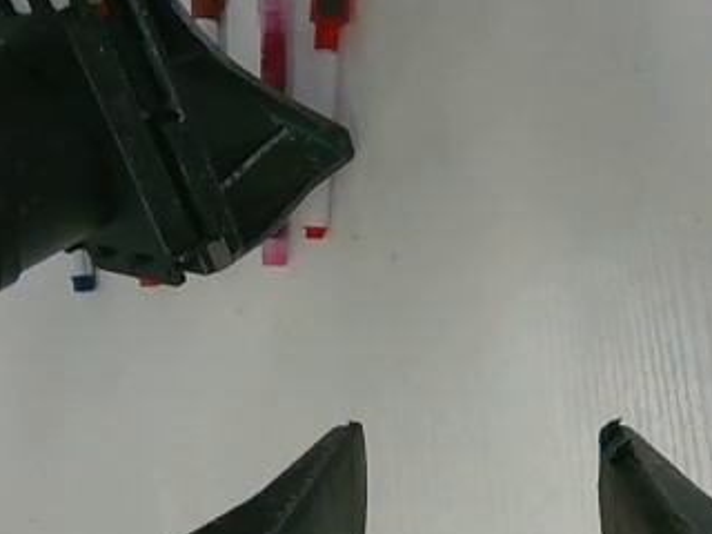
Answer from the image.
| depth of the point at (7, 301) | 49.2 cm |
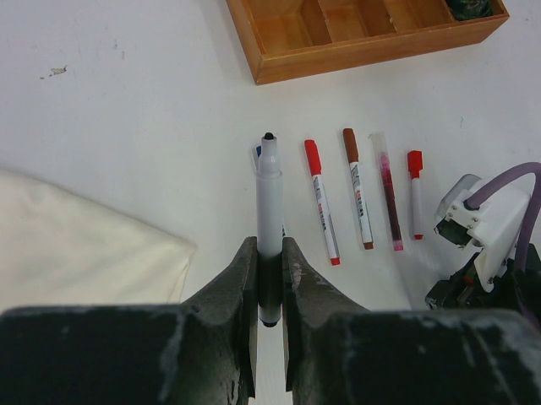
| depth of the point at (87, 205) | 30.5 cm |
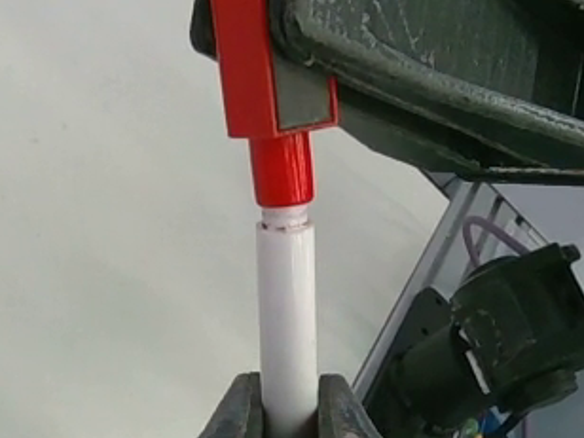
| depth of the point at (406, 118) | 12.8 cm |
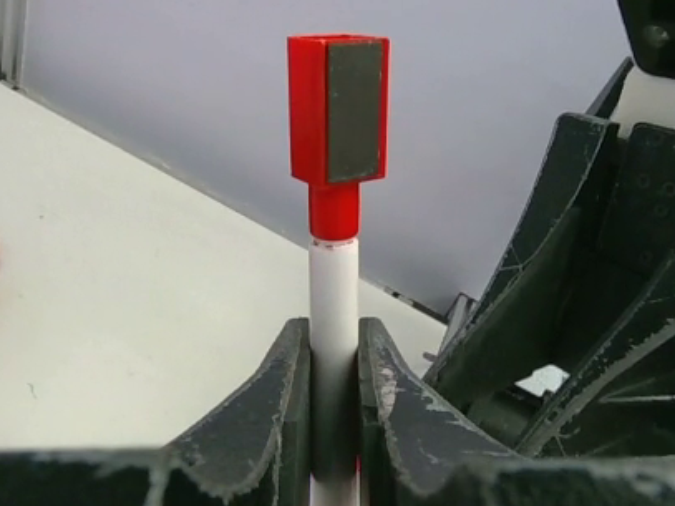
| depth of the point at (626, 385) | 19.8 cm |
